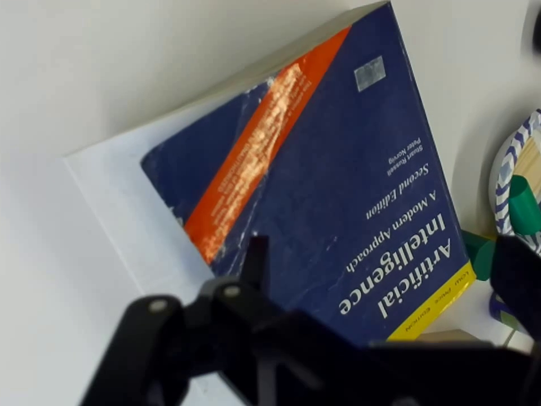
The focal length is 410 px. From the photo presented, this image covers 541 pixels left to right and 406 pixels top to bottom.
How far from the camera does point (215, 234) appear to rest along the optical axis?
21.5 cm

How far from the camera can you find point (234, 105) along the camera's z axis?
20.5cm

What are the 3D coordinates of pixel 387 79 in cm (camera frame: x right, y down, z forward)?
(7.4, -7.9, 25.8)

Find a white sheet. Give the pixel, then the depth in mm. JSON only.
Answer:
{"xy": [132, 208], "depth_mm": 198}

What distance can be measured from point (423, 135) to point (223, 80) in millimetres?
142

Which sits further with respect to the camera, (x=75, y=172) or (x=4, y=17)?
(x=4, y=17)

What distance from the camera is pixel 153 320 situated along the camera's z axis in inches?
4.08

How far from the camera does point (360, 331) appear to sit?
29.6 centimetres

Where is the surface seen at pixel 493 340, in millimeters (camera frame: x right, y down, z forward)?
(261, 161, 465)

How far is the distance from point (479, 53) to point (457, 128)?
67 millimetres

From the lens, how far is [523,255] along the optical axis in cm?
13.1

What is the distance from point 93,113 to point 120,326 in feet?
0.53

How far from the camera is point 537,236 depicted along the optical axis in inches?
16.18

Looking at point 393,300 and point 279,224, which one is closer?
point 279,224

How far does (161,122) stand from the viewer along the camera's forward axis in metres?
0.20

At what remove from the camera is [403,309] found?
314 millimetres

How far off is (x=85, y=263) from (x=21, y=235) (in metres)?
0.04

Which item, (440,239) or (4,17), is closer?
(4,17)
